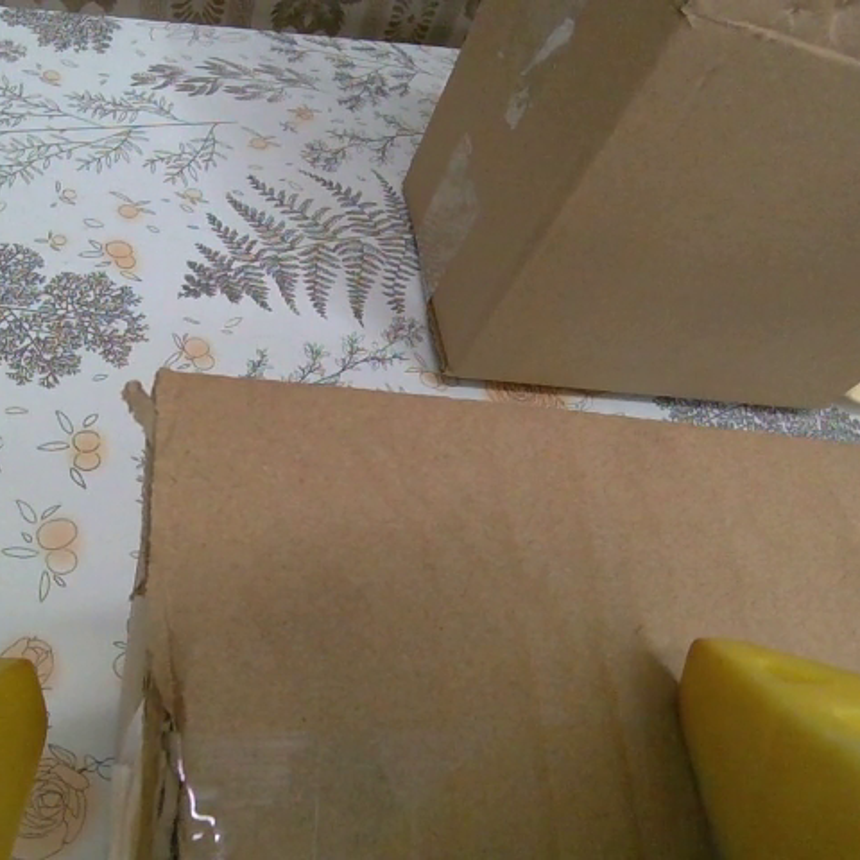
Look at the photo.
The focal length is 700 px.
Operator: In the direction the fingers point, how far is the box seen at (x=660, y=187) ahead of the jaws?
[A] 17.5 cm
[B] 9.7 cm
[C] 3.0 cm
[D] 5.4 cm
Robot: [A] 17.5 cm
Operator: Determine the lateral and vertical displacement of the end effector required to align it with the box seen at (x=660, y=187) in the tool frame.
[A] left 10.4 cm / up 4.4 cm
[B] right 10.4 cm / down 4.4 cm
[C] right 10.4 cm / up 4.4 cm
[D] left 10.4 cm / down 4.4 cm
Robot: [C] right 10.4 cm / up 4.4 cm
